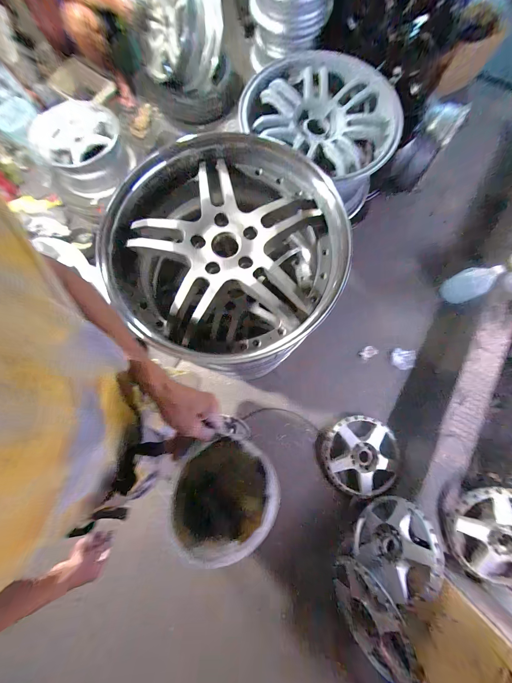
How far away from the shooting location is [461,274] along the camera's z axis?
1.283m

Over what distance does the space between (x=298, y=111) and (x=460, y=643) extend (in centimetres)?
167.7

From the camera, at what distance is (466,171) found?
145.1 centimetres

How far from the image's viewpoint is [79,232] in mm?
1386

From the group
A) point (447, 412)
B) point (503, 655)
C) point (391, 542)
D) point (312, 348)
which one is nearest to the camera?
point (503, 655)

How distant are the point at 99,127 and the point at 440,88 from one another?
2.134m

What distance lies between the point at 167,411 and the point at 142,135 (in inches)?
75.21

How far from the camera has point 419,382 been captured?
125.7 cm

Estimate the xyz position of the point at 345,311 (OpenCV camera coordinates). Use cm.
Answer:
(54.5, -18.2, 151.3)

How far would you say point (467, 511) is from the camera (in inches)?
38.63

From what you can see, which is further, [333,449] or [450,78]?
[450,78]

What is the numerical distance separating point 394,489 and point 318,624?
2.193ft

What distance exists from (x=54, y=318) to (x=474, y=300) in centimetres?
164.7

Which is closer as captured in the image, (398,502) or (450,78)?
(398,502)

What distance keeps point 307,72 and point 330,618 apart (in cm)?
203.1

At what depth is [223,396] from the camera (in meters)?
1.290

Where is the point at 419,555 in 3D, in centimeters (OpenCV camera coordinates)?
(59.9, 78.2, 90.5)

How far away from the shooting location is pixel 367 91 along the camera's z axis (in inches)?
27.41

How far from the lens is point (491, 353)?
1179mm

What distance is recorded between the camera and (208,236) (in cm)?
51.1

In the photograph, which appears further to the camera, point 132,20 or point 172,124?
point 172,124

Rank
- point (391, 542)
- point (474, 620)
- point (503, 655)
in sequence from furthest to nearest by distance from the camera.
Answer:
point (391, 542)
point (474, 620)
point (503, 655)

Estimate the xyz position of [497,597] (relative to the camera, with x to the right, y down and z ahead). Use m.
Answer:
(0.904, 0.955, 0.924)
